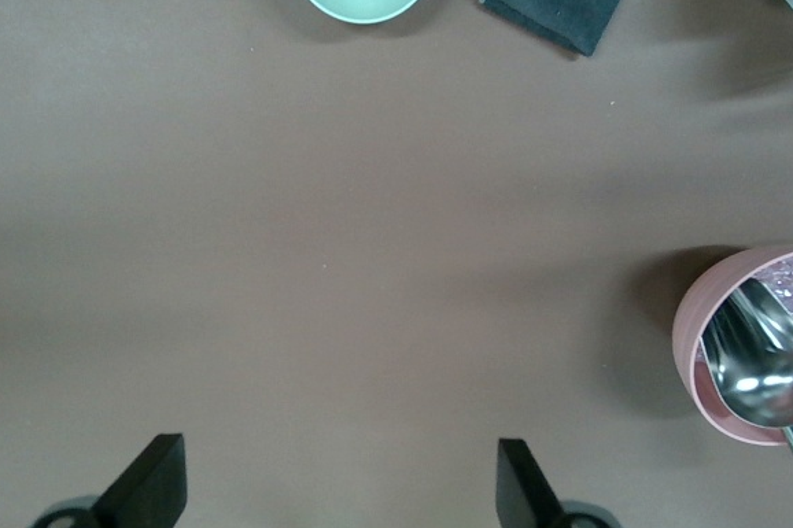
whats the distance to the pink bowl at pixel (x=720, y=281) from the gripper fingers 448 millimetres.
